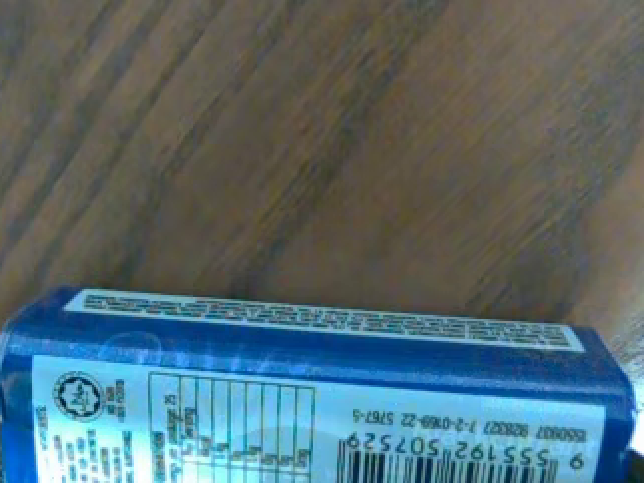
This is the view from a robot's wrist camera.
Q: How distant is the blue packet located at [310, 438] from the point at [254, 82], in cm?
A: 4.7
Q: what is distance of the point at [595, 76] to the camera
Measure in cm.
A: 8.3
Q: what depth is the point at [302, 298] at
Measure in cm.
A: 9.6
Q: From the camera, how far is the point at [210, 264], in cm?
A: 9.6
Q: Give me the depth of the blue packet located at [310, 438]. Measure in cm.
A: 7.6
